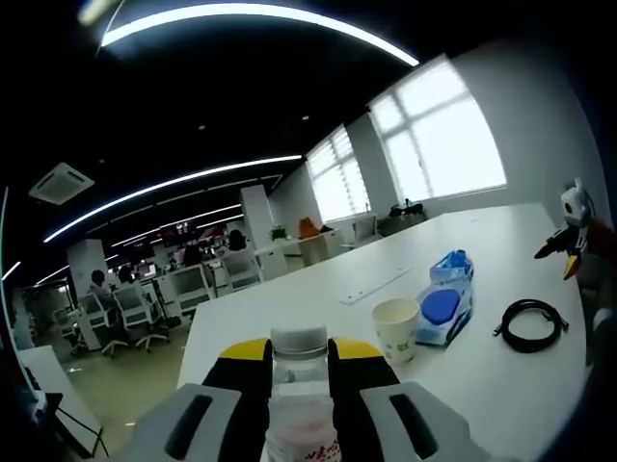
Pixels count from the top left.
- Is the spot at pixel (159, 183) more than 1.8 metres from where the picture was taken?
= Yes
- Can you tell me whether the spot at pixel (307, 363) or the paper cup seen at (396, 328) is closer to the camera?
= spot at pixel (307, 363)
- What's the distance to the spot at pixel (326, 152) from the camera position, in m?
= 4.4
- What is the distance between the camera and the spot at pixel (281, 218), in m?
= 6.2
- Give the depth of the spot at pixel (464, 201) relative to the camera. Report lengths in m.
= 1.9
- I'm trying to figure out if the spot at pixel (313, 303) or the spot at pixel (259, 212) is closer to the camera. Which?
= spot at pixel (313, 303)
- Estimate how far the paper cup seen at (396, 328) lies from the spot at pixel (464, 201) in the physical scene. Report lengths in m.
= 2.6
